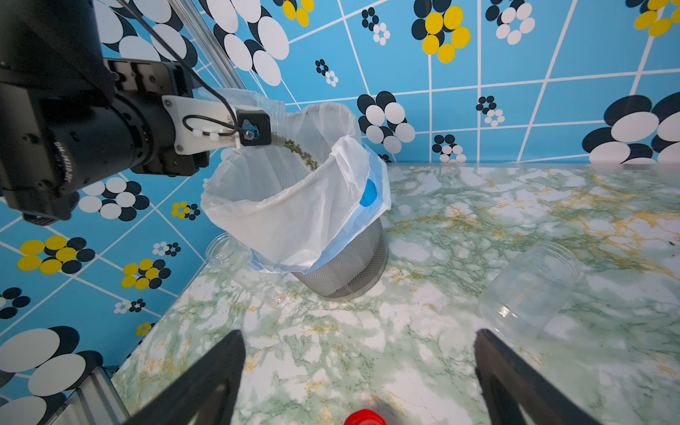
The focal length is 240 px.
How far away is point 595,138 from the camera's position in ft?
1.500

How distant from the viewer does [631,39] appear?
355mm

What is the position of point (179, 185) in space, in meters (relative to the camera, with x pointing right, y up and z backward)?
(-0.485, 0.060, -0.660)

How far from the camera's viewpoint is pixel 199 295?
58.8 cm

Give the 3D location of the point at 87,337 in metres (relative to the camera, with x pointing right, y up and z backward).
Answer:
(-0.599, -0.272, -0.534)

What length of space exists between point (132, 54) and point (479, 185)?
33.26 inches

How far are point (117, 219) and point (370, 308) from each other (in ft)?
2.040

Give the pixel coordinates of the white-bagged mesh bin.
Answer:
(350, 264)

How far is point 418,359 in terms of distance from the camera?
35.2cm

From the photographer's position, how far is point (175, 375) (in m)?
0.465

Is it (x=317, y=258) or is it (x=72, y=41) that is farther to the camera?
(x=317, y=258)

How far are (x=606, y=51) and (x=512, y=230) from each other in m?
0.297

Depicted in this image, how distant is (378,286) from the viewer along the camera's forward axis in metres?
0.449

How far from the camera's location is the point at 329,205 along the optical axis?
0.285 meters

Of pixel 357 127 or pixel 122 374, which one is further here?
pixel 122 374

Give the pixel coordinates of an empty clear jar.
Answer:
(530, 290)

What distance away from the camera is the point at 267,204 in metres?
0.256

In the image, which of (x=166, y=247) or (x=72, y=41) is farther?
(x=166, y=247)

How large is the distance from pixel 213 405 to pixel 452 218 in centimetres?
48.9
